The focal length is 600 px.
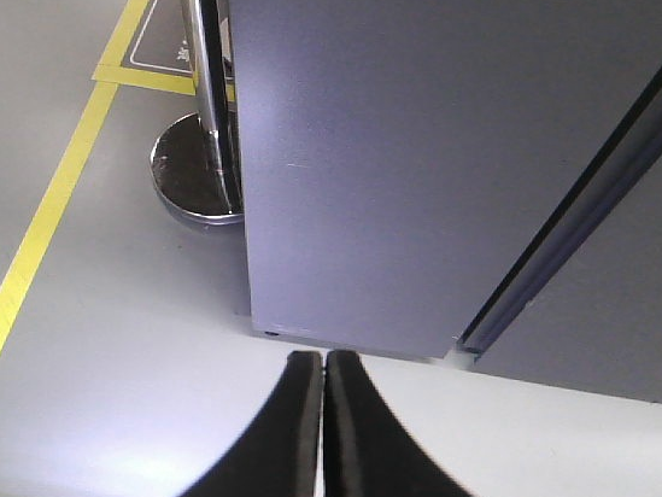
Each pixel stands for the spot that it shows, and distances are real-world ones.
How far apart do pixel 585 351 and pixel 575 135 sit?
0.532 metres

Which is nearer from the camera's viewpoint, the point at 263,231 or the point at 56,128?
the point at 263,231

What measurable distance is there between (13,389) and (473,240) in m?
0.756

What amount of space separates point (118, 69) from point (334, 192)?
863 mm

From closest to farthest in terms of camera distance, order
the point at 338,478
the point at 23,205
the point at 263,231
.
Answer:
the point at 338,478
the point at 263,231
the point at 23,205

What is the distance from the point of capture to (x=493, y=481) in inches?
43.10

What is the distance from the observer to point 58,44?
1.469 meters

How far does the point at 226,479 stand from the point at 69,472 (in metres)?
1.126

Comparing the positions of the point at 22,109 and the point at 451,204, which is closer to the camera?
the point at 451,204

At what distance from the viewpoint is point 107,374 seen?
1022mm

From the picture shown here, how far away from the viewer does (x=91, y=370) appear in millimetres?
1009

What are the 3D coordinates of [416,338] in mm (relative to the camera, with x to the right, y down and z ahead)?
(154, 161, 1058)

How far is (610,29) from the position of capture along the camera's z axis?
492mm

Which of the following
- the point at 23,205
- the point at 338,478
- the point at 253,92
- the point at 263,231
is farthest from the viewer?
the point at 23,205

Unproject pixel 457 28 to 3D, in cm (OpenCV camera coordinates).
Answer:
(10.9, -18.9, 50.8)

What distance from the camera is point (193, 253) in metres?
1.287

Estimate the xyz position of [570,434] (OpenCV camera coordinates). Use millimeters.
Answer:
(462, 360, 1152)

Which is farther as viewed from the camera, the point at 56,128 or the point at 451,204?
the point at 56,128

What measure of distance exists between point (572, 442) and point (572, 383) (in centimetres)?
11.4

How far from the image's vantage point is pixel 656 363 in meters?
1.012

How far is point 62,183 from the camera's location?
1.220 metres

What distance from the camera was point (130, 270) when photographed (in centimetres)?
125.8

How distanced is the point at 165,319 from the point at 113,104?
56.2 centimetres
